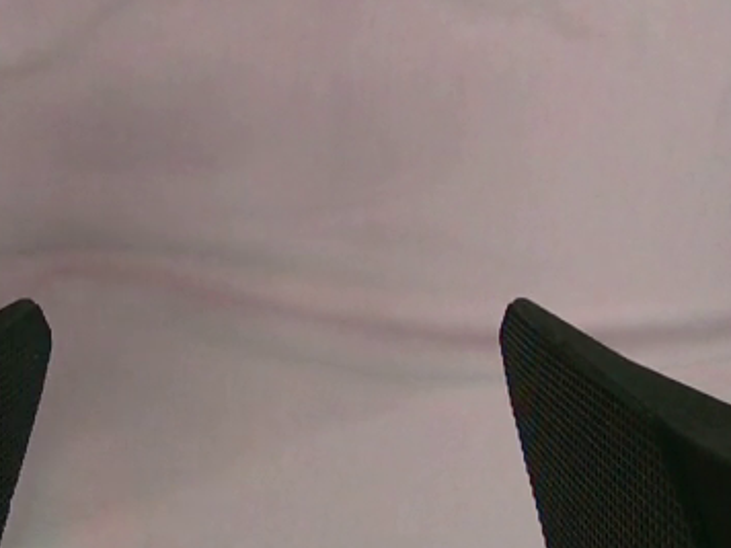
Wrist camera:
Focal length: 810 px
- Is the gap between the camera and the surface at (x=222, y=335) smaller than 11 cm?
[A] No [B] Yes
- A
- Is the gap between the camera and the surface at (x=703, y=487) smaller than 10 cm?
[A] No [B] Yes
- B
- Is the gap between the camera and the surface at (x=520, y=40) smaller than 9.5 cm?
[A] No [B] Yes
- A
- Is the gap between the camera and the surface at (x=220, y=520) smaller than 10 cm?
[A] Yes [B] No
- B
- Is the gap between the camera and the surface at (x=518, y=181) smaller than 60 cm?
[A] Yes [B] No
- A
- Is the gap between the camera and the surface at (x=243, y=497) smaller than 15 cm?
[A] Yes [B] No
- B
